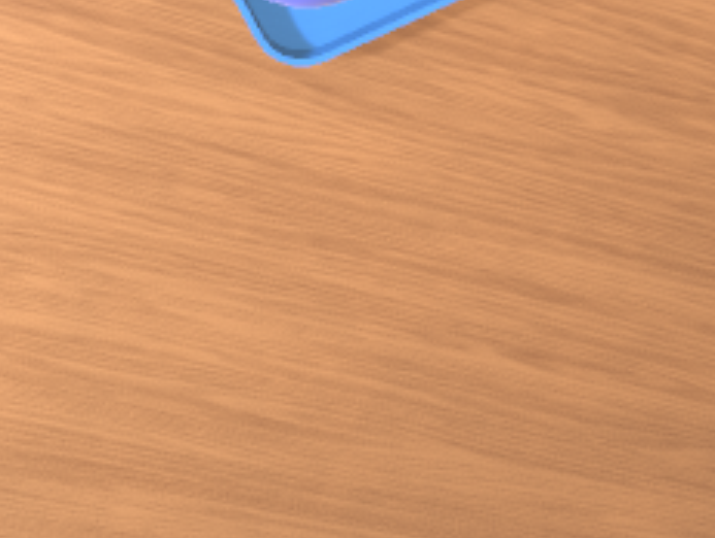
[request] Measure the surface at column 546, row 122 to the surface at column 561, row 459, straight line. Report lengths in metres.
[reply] Roughly 0.173 m in a straight line.
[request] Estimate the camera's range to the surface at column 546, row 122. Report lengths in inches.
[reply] 12.4 in.
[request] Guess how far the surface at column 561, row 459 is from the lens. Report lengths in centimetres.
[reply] It's 42.1 cm away.
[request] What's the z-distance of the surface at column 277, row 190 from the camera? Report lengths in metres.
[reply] 0.321 m, roughly.
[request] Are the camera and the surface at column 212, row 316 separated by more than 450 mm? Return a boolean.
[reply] false
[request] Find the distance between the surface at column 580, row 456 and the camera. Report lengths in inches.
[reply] Its depth is about 16.6 in.
